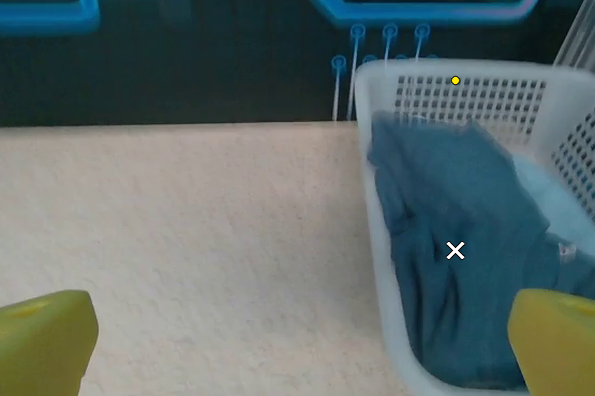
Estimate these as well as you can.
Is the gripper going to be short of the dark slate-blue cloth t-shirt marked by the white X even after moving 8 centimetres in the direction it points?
Yes

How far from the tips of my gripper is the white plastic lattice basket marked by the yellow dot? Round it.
42 centimetres

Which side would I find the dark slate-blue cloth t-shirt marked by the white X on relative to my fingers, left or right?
Right

